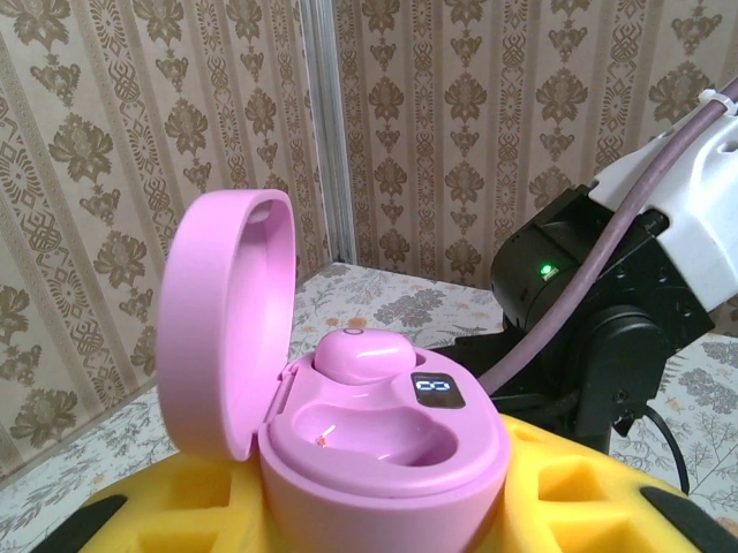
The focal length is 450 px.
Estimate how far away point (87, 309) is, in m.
0.528
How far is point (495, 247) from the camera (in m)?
0.772
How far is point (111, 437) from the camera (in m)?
0.500
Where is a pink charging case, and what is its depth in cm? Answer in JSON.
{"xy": [381, 440], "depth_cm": 7.2}
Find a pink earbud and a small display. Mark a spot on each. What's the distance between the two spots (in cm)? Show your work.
Pink earbud: at (352, 356), depth ≈ 8.6 cm
Small display: at (436, 391), depth ≈ 8.1 cm
Gap across the image ≈ 1.6 cm
Depth gap = 8.6 − 8.1 = 0.5 cm
Total distance = √(gap across the image² + depth gap²) = √(1.6² + 0.5²) = 1.7 cm
